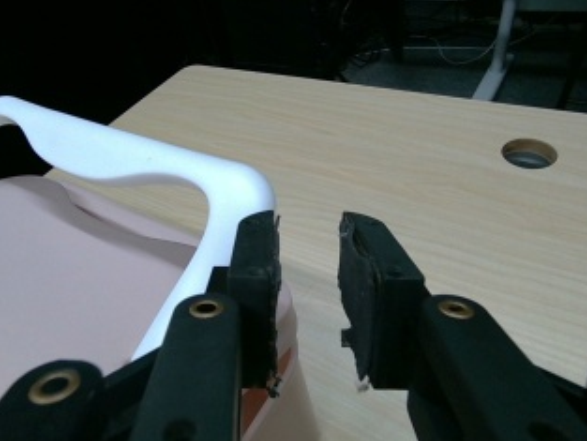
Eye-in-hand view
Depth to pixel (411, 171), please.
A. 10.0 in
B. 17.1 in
B
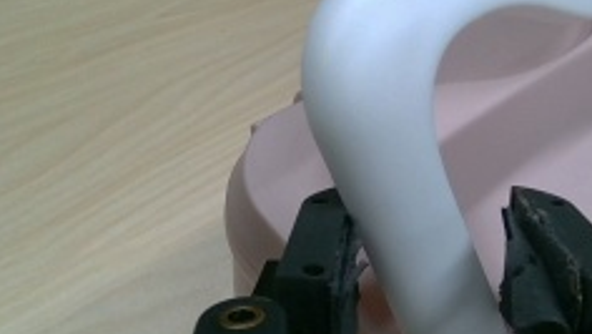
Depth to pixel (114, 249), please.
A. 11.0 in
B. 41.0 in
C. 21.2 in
A
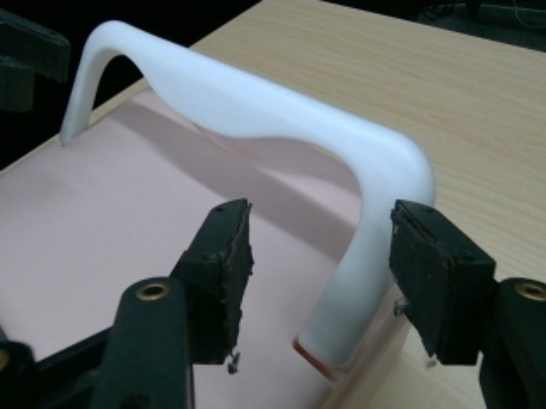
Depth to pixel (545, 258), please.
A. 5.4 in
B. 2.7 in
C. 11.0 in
C
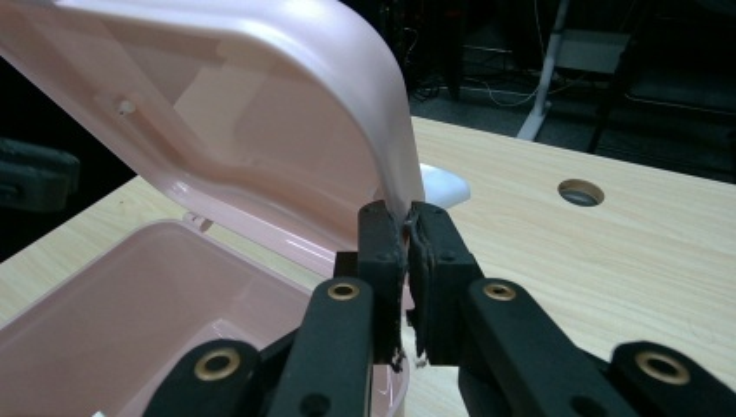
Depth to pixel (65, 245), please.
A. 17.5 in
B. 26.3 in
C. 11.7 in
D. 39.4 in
A
